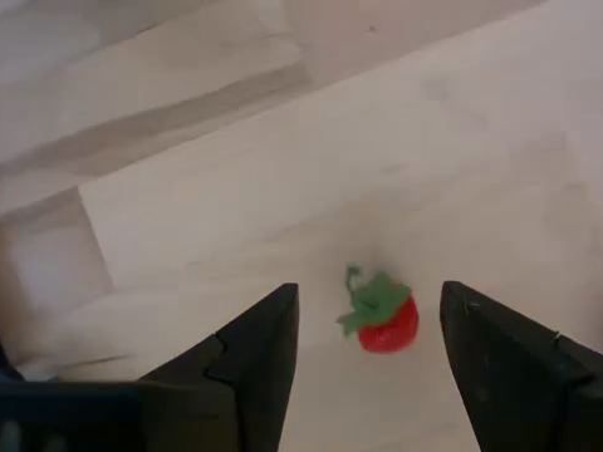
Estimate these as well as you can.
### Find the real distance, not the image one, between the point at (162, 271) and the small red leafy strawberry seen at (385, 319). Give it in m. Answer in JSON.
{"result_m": 0.089}

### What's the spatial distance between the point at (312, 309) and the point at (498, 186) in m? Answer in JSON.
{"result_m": 0.084}

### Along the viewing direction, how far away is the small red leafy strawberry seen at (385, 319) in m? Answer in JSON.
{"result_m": 0.147}

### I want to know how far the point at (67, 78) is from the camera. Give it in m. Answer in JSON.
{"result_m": 0.164}

